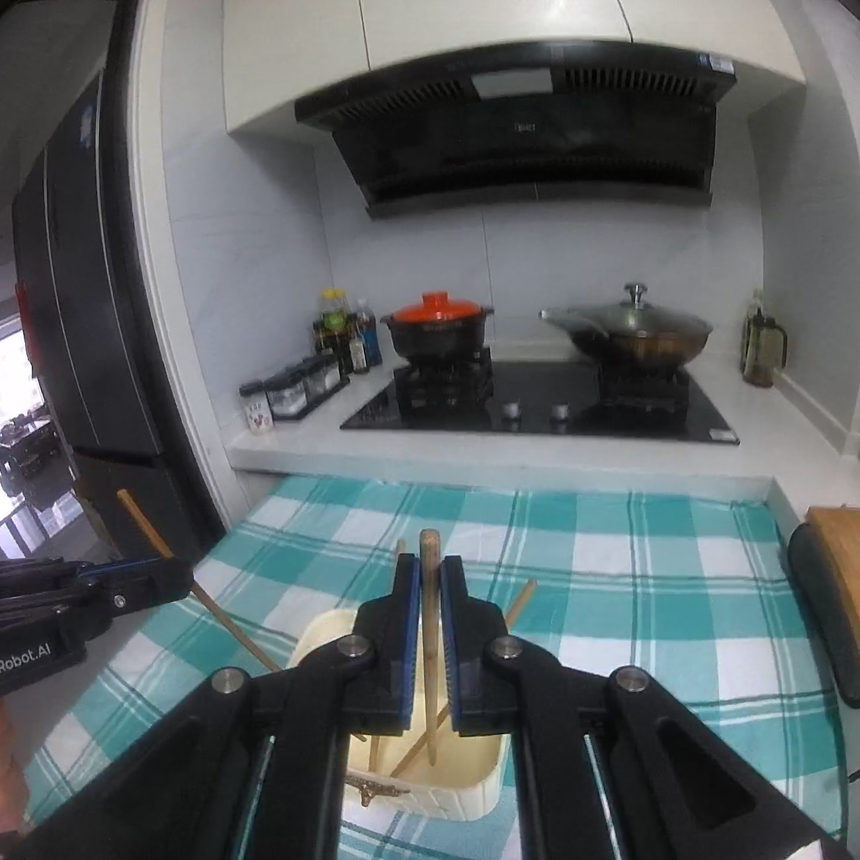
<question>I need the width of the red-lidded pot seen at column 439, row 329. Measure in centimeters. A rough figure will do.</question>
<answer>20</answer>
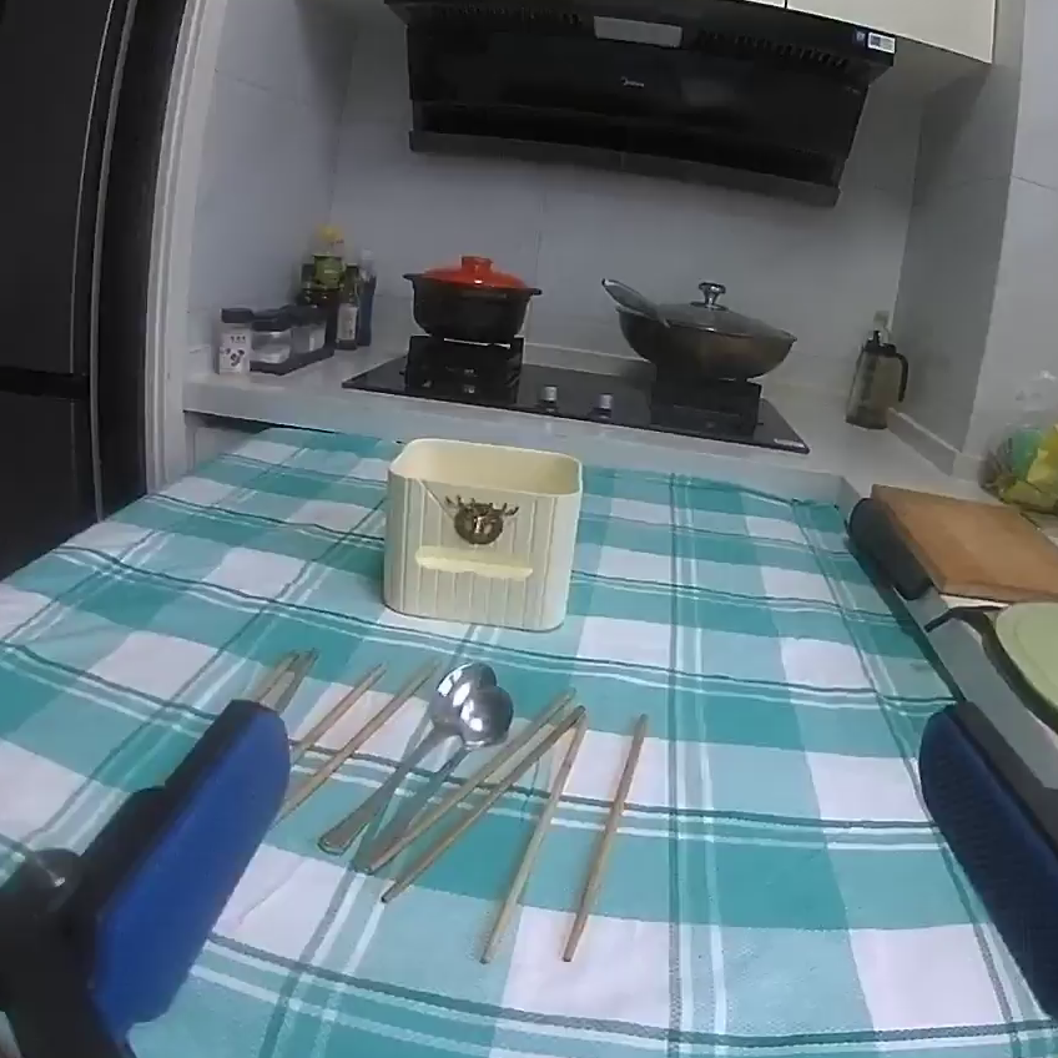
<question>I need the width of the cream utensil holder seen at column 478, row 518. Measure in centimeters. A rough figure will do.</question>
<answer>15</answer>
